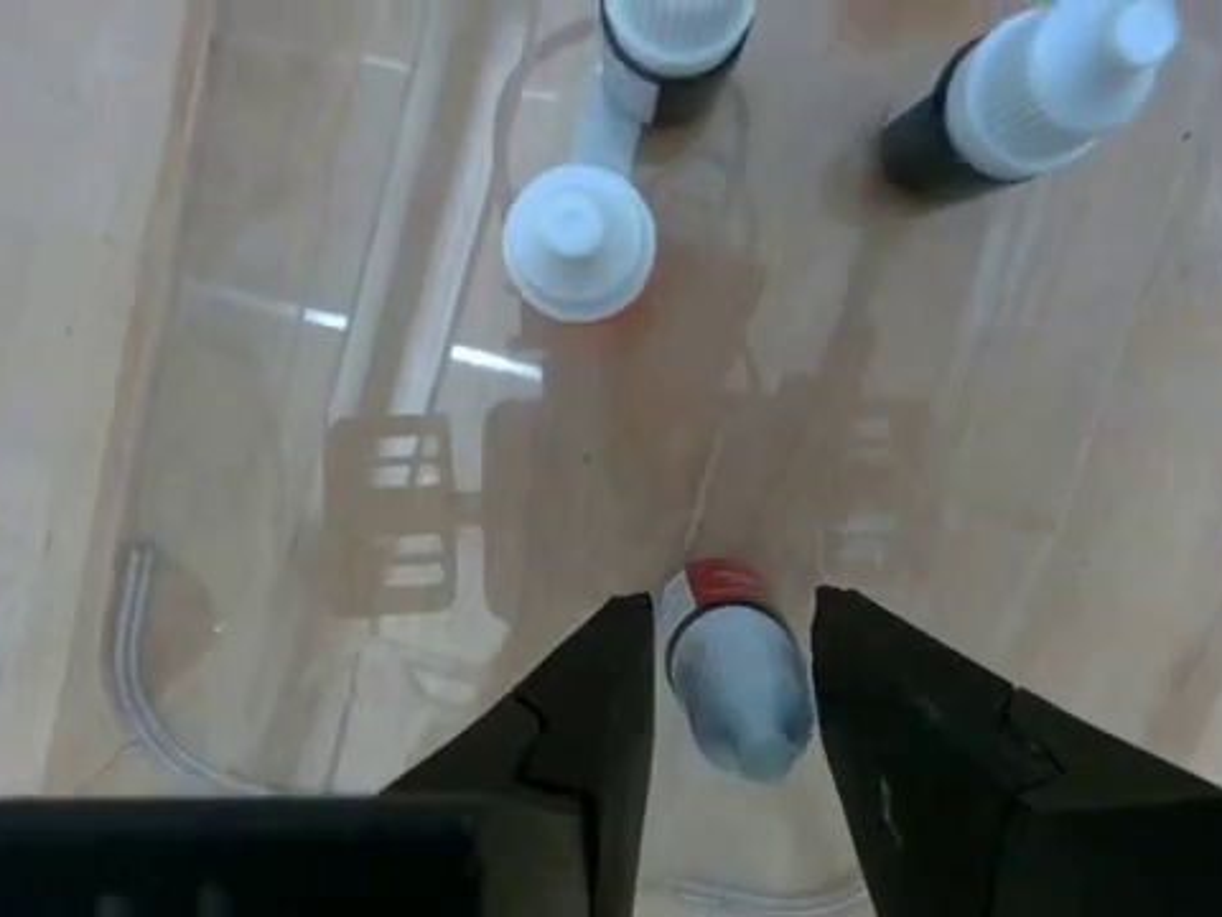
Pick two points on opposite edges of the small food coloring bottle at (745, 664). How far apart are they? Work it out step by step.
Physical size: about 1.5 cm
Edges: (678, 698), (794, 640)
Size in the image = sqrt((794 - 678)^2 + (698 - 640)^2) = 130 px
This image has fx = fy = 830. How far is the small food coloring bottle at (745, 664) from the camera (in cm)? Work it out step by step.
Distance = focal length * physical size / size in the image = 830 * 1.5 / 130 = 9.6 cm
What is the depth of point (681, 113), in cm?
10.9
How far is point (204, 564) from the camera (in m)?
0.126
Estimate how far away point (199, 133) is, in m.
0.115
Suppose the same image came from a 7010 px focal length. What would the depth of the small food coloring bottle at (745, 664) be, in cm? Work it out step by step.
Distance = focal length * physical size / size in the image = 7010 * 1.5 / 130 = 80.9 cm
